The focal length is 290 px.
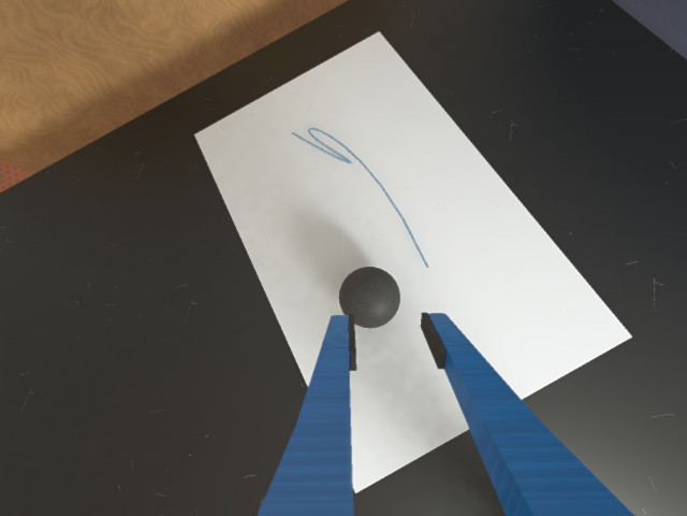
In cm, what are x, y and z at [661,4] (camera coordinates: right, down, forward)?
(46.1, -36.6, 41.4)

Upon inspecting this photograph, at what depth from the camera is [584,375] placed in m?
0.295

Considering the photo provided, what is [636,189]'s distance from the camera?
0.335 metres

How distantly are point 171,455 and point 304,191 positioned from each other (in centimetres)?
35.7

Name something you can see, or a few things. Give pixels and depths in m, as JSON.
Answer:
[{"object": "ball", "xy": [369, 297], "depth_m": 0.279}]

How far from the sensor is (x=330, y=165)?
0.399 meters

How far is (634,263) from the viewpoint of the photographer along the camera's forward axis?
0.315 metres

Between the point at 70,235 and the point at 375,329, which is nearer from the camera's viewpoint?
the point at 375,329

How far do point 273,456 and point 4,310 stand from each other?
1.464ft

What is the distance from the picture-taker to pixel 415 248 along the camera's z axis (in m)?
0.352

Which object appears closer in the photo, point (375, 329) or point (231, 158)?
point (375, 329)

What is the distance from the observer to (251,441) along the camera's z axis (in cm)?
32.3

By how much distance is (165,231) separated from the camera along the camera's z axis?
1.341ft

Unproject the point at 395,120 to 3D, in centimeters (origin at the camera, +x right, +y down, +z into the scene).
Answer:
(7.3, -19.3, 40.2)

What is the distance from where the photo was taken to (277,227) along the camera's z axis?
386 mm

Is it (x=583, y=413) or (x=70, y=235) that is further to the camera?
(x=70, y=235)

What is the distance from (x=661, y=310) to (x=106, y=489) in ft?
2.122

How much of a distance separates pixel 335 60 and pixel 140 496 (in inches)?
24.74
